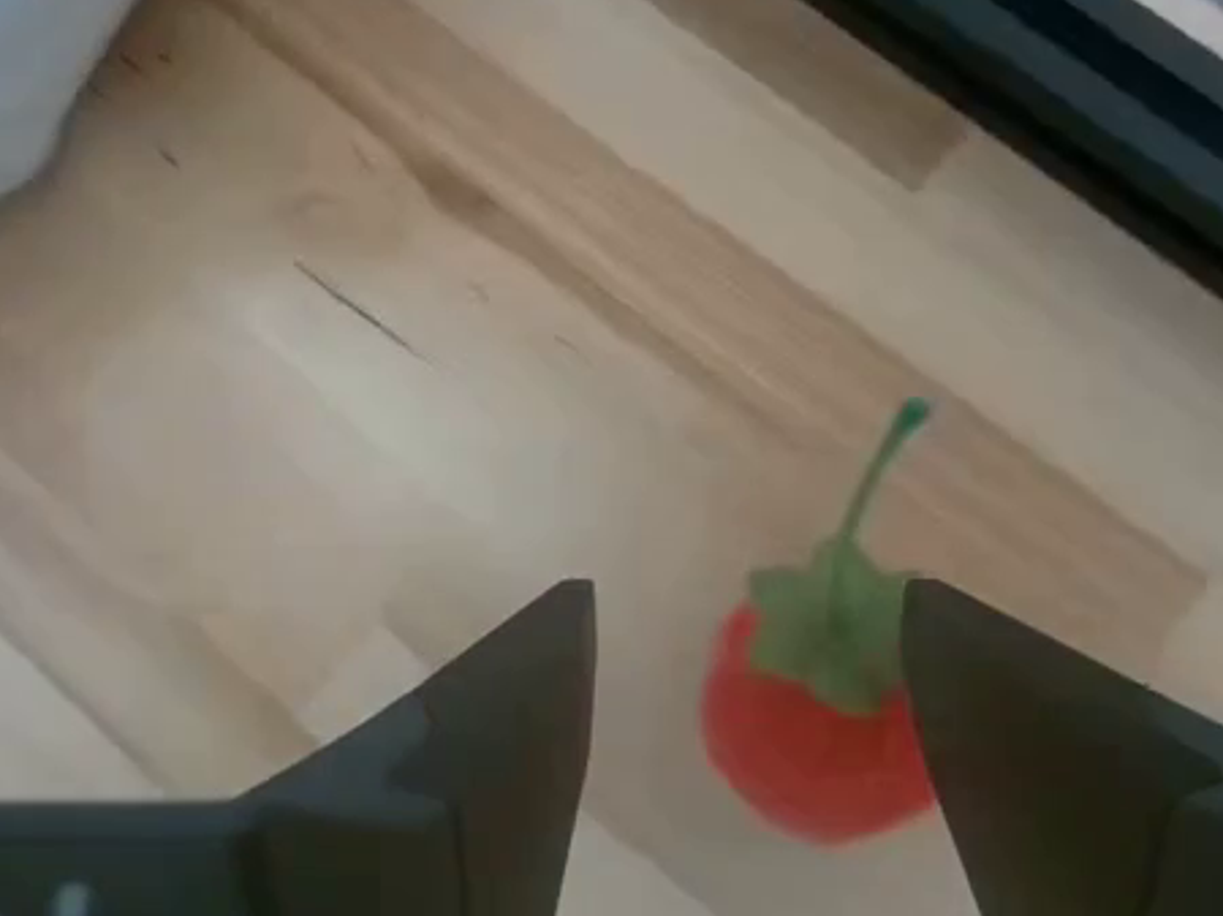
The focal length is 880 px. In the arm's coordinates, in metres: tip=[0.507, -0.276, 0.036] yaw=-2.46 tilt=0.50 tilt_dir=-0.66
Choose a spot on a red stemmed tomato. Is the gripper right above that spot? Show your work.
Red stemmed tomato: at (816, 727)
Spot straight below the gripper: (766, 598)
Offset right in the picture ≈ 0.006 m
Offset up in the picture ≈ -0.016 m
Picture right, in the arm's axes = (cos(yaw), sin(yaw)) = (cos(-2.46), sin(-2.46)) = (-0.777, -0.630)
Picture up, in the arm's axes = (-sin(yaw), cos(yaw)) = (0.630, -0.777)
Move = offset right × picture right + offset up × picture up = 0.006 × (-0.777, -0.630) + (-0.016) × (0.630, -0.777) = (-0.015, 0.009) m
Target = tip + move = (0.507, -0.276) + (-0.015, 0.009) = (0.492, -0.267) m
Length of the move = √((-0.015)² + 0.009²) = 0.017 m
Lined up (within 0.02 m)? 0.017 < 0.02, so yes
